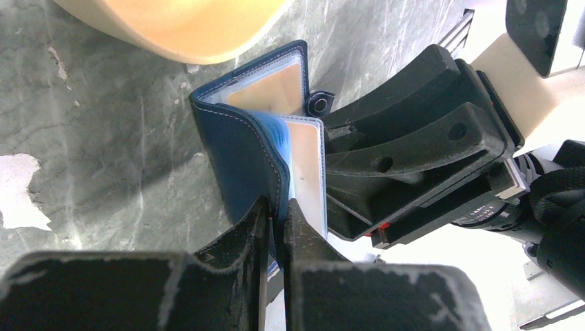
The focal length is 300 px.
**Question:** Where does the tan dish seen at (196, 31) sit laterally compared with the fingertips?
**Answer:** 0.027 meters to the left

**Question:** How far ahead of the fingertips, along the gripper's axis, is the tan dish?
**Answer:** Roughly 0.019 meters

